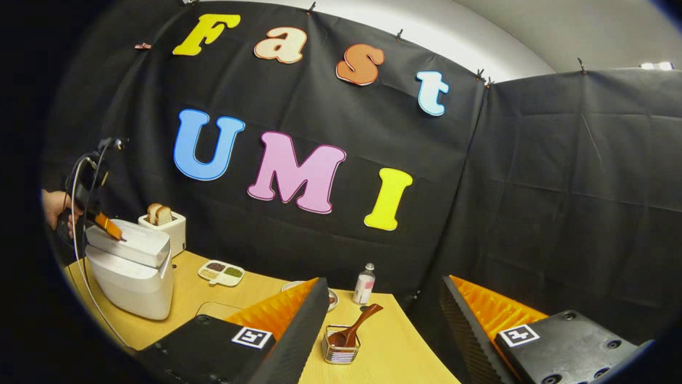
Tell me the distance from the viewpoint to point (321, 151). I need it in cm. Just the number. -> 94.8
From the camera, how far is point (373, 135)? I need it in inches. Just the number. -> 38.8
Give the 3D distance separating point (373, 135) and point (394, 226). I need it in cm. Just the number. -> 47.5
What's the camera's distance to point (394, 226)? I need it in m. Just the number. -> 1.030
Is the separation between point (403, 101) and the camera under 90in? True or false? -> true
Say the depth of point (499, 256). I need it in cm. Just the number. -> 77.4
